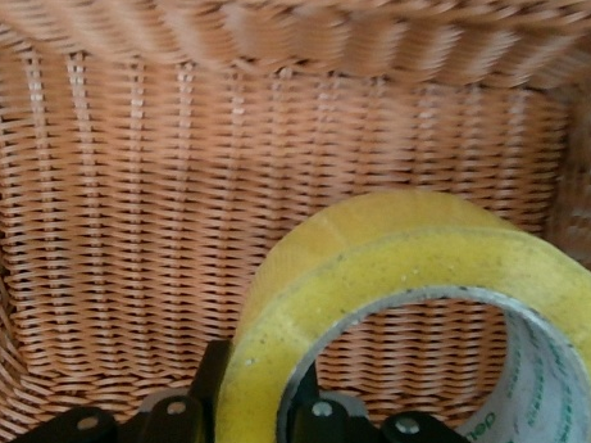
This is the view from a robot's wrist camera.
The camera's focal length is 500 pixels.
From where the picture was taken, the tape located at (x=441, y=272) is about 12 cm away.
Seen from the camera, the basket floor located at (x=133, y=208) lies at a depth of 25 cm.
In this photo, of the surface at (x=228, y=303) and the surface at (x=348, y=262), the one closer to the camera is the surface at (x=348, y=262).
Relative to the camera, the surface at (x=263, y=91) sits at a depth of 23 cm.
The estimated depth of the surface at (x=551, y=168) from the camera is 24 cm.
